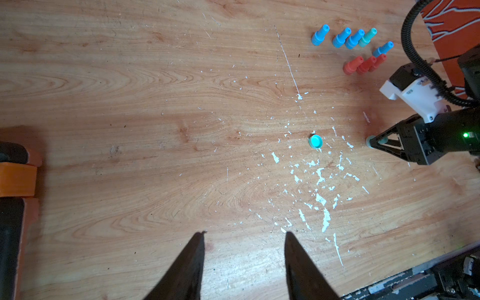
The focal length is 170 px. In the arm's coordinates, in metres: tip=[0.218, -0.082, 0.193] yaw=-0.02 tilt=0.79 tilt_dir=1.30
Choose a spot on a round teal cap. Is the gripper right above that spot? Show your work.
Round teal cap: at (315, 141)
Where the gripper would land: (214, 213)
Error right in the image: about 0.197 m
Error up in the image: about 0.124 m
Image right, in the arm's axes = (cos(yaw), sin(yaw)) = (cos(-0.02), sin(-0.02)) = (1.000, -0.020)
Image up, in the arm's axes = (-sin(yaw), cos(yaw)) = (0.020, 1.000)
Move = error right * image right + error up * image up = 0.197 * (1.000, -0.020) + 0.124 * (0.020, 1.000) = (0.199, 0.120) m
Goal = tip + move = (0.218, -0.082) + (0.199, 0.120) = (0.417, 0.038) m
Length of the move = sqrt(0.199^2 + 0.120^2) = 0.232 m
Lined up (within 0.02 m)? 0.232 >= 0.02, so no
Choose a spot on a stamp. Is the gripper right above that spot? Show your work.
Stamp: at (368, 141)
Where the gripper would land: (214, 213)
Error right in the image: about 0.328 m
Error up in the image: about 0.133 m
Image right, in the arm's axes = (cos(yaw), sin(yaw)) = (cos(-0.02), sin(-0.02)) = (1.000, -0.020)
Image up, in the arm's axes = (-sin(yaw), cos(yaw)) = (0.020, 1.000)
Move = error right * image right + error up * image up = 0.328 * (1.000, -0.020) + 0.133 * (0.020, 1.000) = (0.331, 0.126) m
Goal = tip + move = (0.218, -0.082) + (0.331, 0.126) = (0.549, 0.044) m
Length of the move = sqrt(0.331^2 + 0.126^2) = 0.354 m
Lined up (within 0.02 m)? 0.354 >= 0.02, so no
